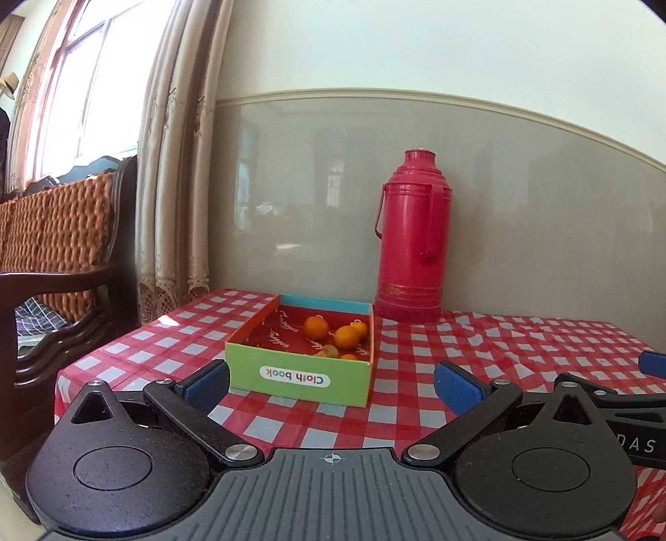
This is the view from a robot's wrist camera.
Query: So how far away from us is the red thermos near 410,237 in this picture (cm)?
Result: Roughly 59.9 centimetres.
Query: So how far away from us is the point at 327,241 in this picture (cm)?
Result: Roughly 79.1 centimetres.
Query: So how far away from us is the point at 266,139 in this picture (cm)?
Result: Roughly 76.8 centimetres.
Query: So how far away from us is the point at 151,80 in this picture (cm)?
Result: Roughly 64.9 centimetres.
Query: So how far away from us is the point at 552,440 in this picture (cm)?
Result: Roughly 5.4 centimetres.
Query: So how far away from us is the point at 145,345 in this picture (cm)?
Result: Roughly 41.8 centimetres.
